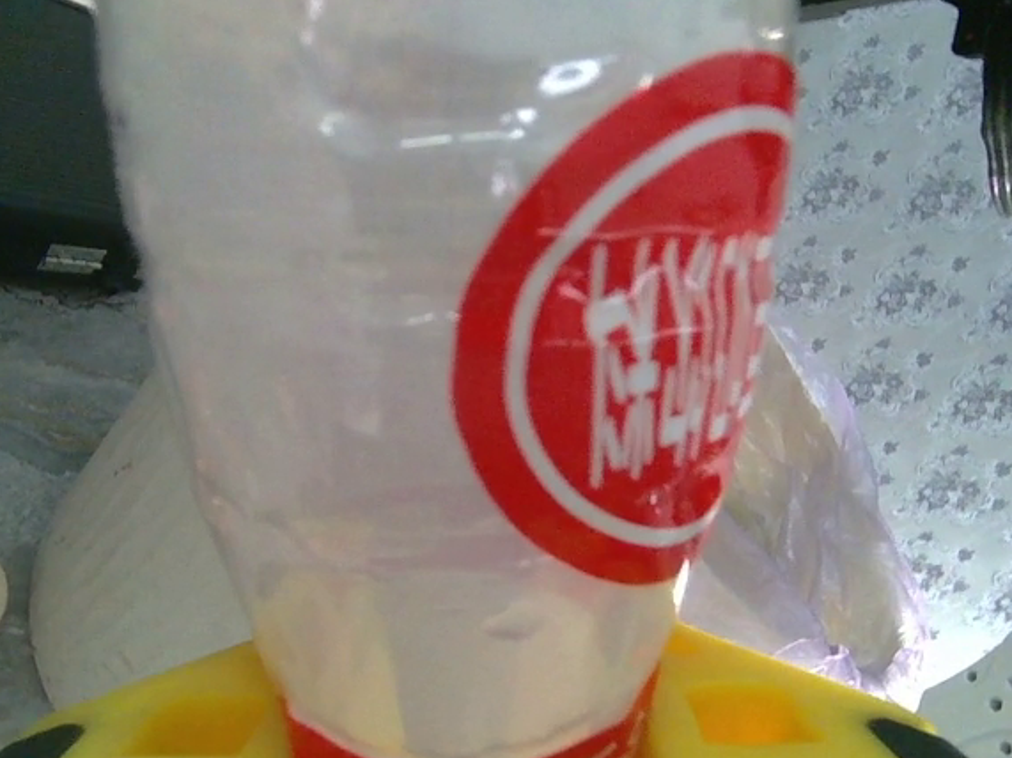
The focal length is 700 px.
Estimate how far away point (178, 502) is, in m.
0.219
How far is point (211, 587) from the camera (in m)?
0.210
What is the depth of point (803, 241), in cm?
64.7
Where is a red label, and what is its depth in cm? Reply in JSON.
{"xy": [619, 293], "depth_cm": 5.1}
